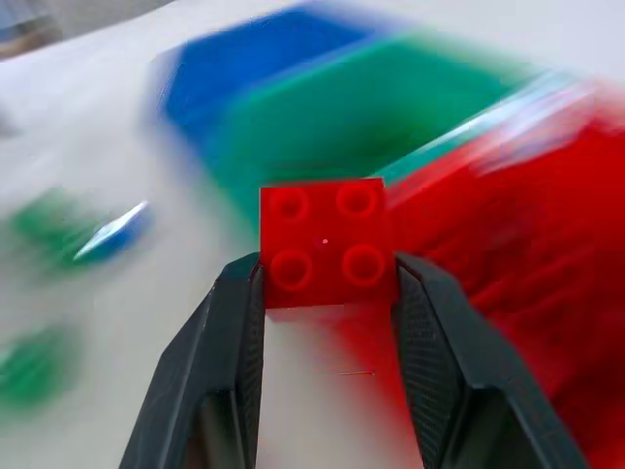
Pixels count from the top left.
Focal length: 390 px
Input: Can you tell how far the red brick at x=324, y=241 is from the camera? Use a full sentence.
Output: The camera sees the red brick at x=324, y=241 at a depth of 9.1 cm.
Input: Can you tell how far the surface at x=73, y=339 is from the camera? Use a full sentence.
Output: Along the camera's viewing axis, the surface at x=73, y=339 is 21.8 cm out.
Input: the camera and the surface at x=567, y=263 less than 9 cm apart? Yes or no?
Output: no
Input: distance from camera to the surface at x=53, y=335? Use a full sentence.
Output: The distance between the lens and the surface at x=53, y=335 is 22.1 cm.
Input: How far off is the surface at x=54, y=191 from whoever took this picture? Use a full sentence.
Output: In camera coordinates, the surface at x=54, y=191 has a depth of 31.7 cm.
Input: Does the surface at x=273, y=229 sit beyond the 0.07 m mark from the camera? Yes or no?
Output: yes
